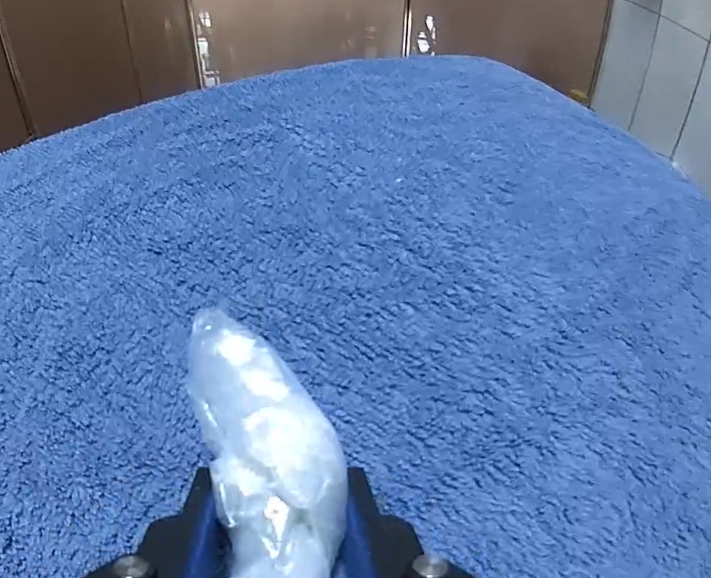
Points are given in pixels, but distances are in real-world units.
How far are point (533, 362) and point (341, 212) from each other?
0.357 ft

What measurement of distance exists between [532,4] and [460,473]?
993 millimetres

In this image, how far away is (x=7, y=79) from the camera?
0.321 meters

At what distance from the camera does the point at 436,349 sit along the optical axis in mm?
160

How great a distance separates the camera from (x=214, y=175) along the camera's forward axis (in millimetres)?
232

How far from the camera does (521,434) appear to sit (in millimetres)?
137

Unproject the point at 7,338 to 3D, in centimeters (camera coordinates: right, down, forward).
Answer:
(-14.0, 1.5, 14.7)

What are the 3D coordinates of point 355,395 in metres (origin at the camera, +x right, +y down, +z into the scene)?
(0.000, 0.034, 0.144)

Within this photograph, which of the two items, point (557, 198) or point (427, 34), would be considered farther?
point (427, 34)

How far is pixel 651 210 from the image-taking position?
0.258 meters

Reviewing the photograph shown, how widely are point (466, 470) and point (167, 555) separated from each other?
0.089 meters

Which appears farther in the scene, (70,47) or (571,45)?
(571,45)

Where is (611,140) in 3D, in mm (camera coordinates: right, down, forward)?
(218, -131, 331)

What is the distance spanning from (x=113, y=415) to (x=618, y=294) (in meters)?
0.217

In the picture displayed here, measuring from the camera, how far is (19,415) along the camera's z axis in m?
0.123

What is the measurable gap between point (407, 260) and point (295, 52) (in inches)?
33.69

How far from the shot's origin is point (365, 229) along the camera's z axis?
205 mm

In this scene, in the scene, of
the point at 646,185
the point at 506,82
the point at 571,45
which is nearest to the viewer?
the point at 646,185

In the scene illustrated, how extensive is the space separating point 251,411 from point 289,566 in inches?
1.56

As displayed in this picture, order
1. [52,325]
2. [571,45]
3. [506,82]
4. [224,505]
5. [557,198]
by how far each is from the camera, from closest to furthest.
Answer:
[224,505], [52,325], [557,198], [506,82], [571,45]

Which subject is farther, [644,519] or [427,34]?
[427,34]

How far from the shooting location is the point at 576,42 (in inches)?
32.48

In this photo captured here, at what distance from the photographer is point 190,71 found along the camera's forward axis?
33.53 inches
